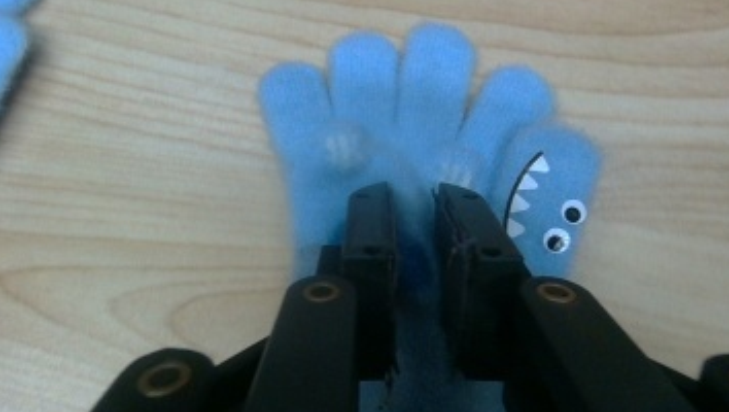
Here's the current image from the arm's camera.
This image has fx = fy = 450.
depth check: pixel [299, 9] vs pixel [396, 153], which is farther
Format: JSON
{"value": "pixel [299, 9]"}
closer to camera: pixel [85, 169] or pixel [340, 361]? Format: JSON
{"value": "pixel [340, 361]"}
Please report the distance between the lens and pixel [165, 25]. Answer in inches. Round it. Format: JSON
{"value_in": 5}
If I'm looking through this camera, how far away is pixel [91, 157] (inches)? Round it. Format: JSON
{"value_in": 5}
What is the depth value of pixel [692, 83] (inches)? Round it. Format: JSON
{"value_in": 5}
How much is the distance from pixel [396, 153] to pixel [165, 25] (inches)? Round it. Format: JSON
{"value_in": 3}
